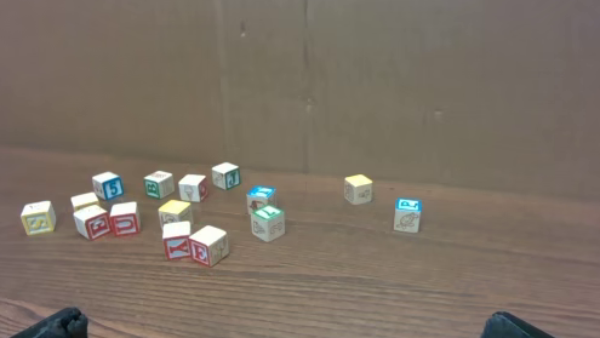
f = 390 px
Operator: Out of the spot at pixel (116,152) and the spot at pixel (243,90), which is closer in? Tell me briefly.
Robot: That would be the spot at pixel (243,90).
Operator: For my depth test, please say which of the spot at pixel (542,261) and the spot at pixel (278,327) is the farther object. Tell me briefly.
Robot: My answer is the spot at pixel (542,261).
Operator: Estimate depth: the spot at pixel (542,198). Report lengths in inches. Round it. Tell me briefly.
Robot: It's about 22 in away.
